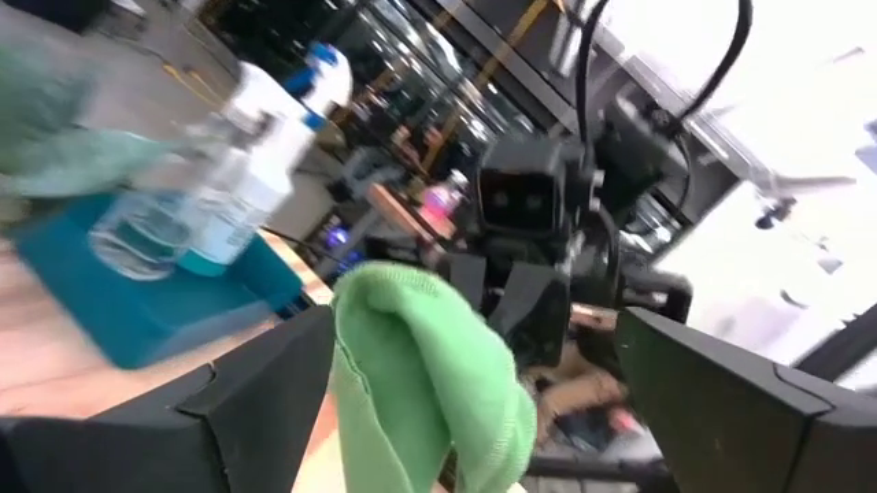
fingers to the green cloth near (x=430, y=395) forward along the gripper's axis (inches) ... 0.5
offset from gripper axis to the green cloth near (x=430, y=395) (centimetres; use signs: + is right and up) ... (-1.3, -3.0)
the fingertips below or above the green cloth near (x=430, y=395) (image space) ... above
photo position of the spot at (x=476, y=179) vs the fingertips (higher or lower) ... higher
